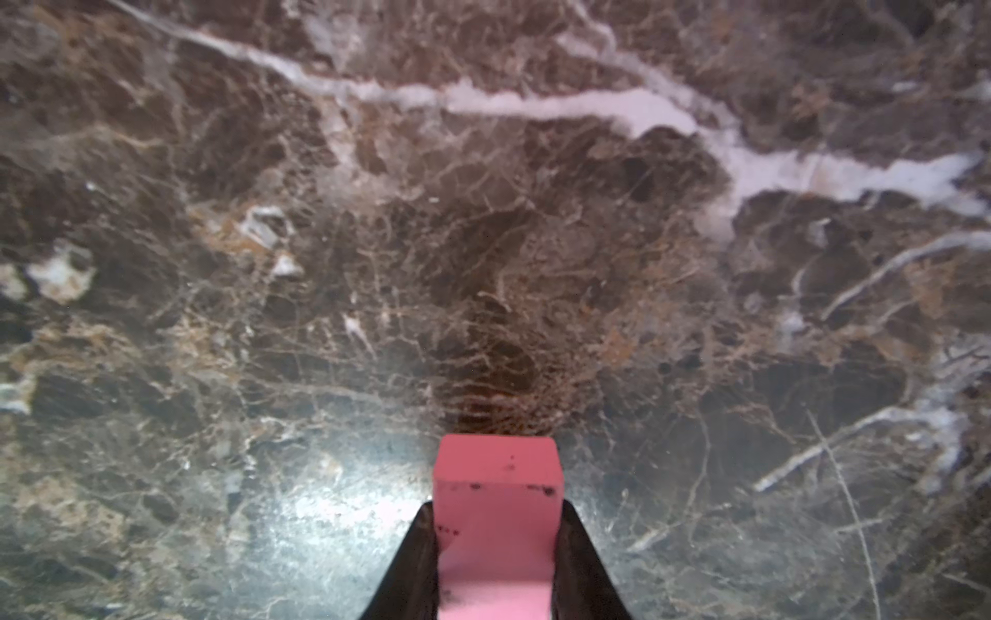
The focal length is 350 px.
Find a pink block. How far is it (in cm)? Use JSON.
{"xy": [497, 476], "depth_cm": 7.7}
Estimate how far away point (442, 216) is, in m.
0.086
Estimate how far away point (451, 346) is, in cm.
9.2
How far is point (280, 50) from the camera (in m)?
0.078
